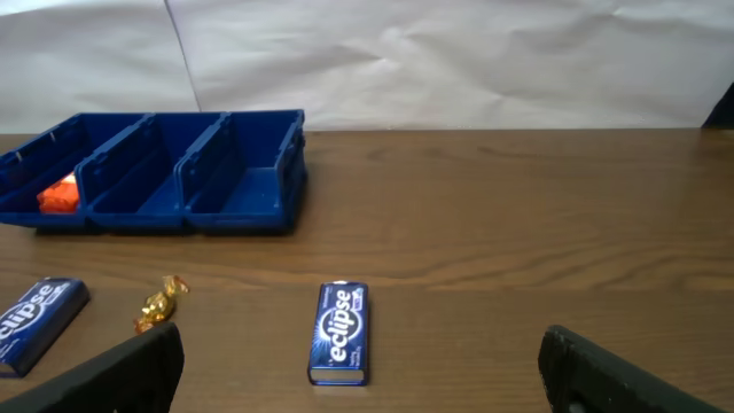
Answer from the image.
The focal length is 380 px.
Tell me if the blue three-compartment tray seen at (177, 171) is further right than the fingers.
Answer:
No.
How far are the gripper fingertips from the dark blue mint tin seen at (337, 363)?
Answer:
The gap is 0.166 m.
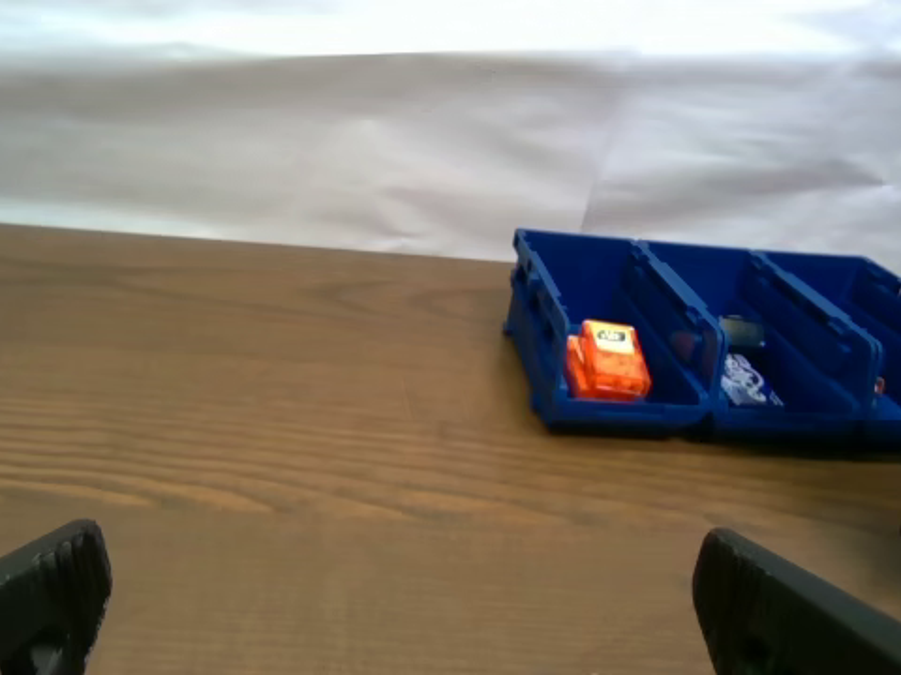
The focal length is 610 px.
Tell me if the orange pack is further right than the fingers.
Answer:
Yes.
